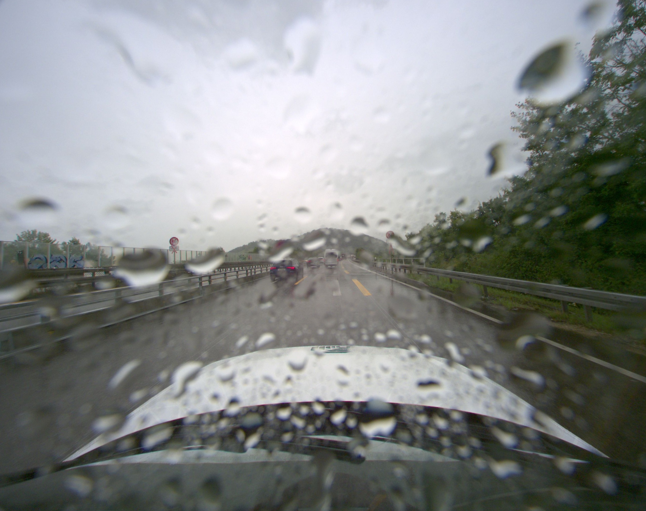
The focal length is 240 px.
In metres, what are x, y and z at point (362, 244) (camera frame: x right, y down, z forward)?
(3.20, -0.85, 21.98)

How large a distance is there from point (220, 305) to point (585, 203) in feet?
45.7

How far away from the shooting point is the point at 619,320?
5.21m

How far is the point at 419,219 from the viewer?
67.8 ft

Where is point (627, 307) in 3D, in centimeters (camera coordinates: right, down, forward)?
(494, 87, 398)

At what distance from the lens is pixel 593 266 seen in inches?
317

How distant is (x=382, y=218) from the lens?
70.5 ft

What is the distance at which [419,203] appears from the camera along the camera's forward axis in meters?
20.4

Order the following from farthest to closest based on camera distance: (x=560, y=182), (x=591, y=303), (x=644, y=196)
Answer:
(x=560, y=182) → (x=644, y=196) → (x=591, y=303)

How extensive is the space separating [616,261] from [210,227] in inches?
936

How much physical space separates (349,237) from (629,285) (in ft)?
55.2

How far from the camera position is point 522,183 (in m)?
10.8

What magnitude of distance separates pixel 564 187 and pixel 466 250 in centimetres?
2072

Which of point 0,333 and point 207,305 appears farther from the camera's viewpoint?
point 207,305

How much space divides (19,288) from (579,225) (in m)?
21.7

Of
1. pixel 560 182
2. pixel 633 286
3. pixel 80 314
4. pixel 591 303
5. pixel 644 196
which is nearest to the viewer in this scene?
pixel 591 303

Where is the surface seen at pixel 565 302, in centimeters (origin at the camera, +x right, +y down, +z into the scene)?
(581, 117, 591)

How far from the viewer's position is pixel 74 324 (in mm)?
4803

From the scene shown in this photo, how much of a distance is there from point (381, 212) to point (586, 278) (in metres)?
14.9

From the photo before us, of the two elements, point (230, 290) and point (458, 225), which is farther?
point (458, 225)

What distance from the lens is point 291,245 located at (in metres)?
14.9

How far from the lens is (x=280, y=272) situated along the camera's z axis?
48.7 ft

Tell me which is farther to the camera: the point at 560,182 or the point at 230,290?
the point at 230,290
